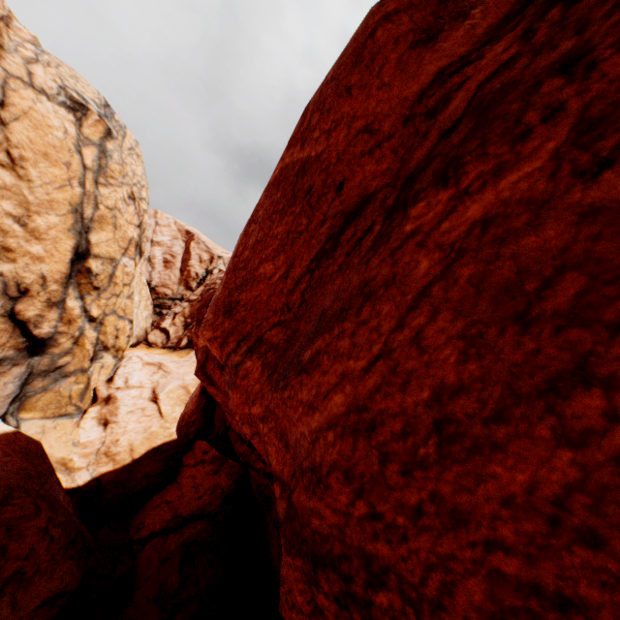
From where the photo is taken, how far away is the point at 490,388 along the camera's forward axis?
1503 mm

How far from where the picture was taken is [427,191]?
2225mm

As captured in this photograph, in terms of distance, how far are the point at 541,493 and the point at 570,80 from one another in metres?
2.22

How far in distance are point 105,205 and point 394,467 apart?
2197 cm

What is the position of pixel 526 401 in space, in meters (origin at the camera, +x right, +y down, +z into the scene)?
(0.98, 0.41, 1.40)

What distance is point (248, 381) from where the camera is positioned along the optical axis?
3.52m

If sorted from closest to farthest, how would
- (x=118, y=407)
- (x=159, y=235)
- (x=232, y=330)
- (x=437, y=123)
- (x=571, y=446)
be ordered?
(x=571, y=446) → (x=437, y=123) → (x=232, y=330) → (x=118, y=407) → (x=159, y=235)

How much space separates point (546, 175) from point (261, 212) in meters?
2.96

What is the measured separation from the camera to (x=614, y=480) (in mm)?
1160

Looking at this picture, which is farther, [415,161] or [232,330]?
[232,330]

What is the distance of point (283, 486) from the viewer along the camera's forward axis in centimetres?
255

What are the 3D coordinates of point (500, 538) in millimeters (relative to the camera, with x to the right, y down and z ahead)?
(842, 1009, 1371)

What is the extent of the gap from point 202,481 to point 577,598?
64.7 ft

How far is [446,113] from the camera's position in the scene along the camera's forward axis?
92.9 inches

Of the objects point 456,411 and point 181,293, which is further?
point 181,293

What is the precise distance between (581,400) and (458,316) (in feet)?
2.09

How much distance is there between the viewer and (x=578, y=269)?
4.76 ft

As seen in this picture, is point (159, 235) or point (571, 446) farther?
point (159, 235)

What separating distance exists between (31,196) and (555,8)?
1927 centimetres

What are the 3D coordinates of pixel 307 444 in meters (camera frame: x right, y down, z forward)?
(-0.02, 0.98, 2.25)

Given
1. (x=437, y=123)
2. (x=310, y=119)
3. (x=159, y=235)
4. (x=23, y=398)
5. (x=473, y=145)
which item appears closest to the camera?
(x=473, y=145)

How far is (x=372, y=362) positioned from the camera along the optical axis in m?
2.00

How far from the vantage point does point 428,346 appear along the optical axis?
178cm
